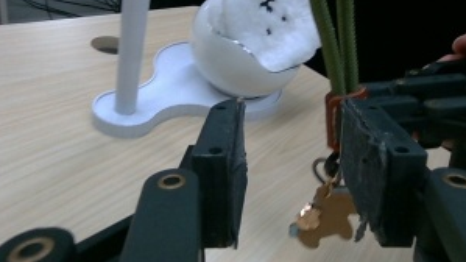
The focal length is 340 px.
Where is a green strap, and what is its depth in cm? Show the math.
Location: (340, 63)
Edges: (317, 26), (353, 23)
Apparent size = √((353 − 317)² + (26 − 23)²) = 36 px
True size ≈ 1.7 cm
Distance from the camera = focal length × true size / apparent size = 340 × 1.7 / 36 = 16.1 cm
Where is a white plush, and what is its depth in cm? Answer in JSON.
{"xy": [261, 13], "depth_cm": 36.3}
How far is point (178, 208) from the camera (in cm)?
6.1
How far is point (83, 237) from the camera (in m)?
0.226
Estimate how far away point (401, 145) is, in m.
0.076
